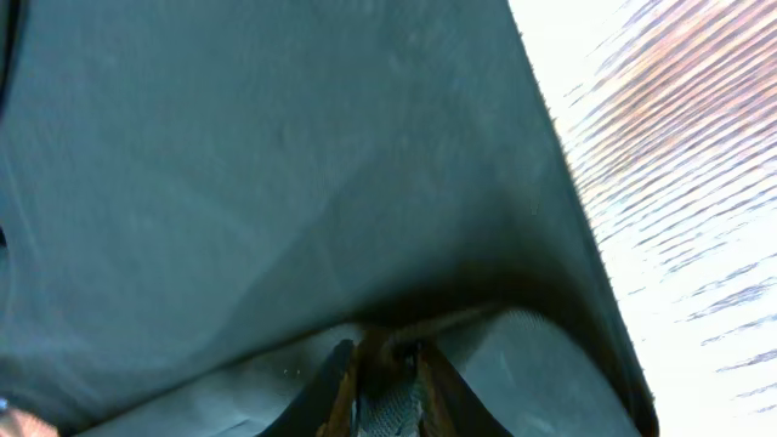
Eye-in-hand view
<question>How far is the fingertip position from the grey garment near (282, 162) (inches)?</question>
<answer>The grey garment near (282, 162) is 4.3 inches away.</answer>
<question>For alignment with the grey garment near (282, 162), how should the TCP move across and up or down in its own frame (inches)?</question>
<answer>It's 1.8 inches left and 0.8 inches up in the gripper's frame.</answer>
